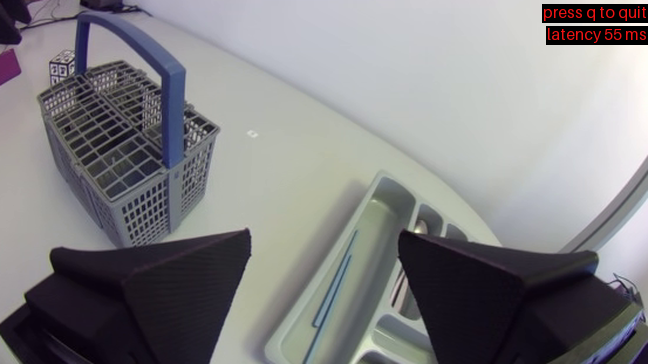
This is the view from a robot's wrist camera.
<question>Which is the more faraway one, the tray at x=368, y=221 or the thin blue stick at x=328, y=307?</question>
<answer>The tray.</answer>
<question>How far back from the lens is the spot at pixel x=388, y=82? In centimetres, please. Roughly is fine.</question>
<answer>61 cm.</answer>
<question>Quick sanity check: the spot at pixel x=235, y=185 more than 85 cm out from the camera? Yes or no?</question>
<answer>No.</answer>
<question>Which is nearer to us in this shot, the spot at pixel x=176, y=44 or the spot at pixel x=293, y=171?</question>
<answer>The spot at pixel x=293, y=171.</answer>
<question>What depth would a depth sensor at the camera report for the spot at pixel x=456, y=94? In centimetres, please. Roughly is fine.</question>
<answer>57 cm.</answer>
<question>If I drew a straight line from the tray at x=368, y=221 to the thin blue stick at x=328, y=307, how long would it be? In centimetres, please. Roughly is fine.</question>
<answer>18 cm.</answer>
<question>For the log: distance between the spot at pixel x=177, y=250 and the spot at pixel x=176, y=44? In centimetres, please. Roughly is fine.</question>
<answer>78 cm.</answer>
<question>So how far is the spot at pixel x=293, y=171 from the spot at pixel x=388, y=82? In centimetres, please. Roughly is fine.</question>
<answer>35 cm.</answer>
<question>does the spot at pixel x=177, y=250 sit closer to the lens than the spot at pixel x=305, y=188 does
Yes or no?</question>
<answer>Yes.</answer>
